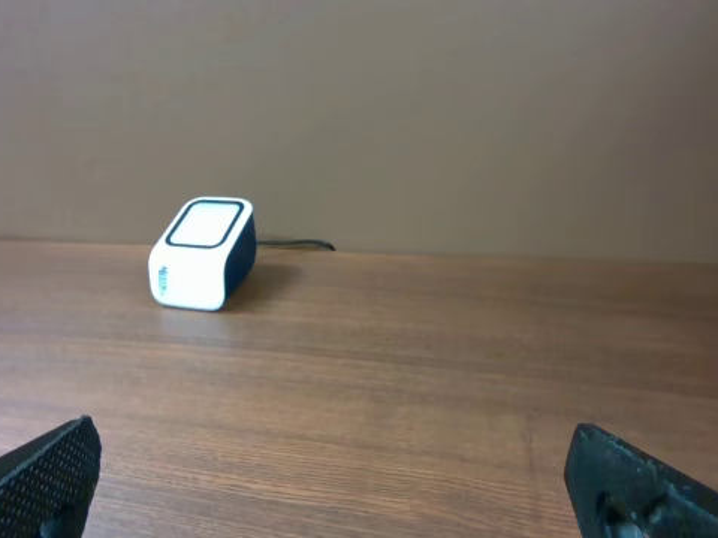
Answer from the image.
Query: Does point (687, 91) appear closer to the camera than point (198, 183) in this picture?
Result: yes
Query: Does point (14, 305) appear closer to the camera than point (86, 127) in this picture?
Result: yes
Query: Does point (628, 76) appear closer to the camera than point (72, 120) in this picture?
Result: yes
Query: does point (310, 118) exceed 110 cm in distance from the camera
Result: no
Query: how far between point (310, 118) and point (86, 127)
A rough figure will do.
Result: roughly 30 cm
Query: Determine the distance from point (72, 120) to point (198, 183). A rough figure will do.
Result: roughly 18 cm
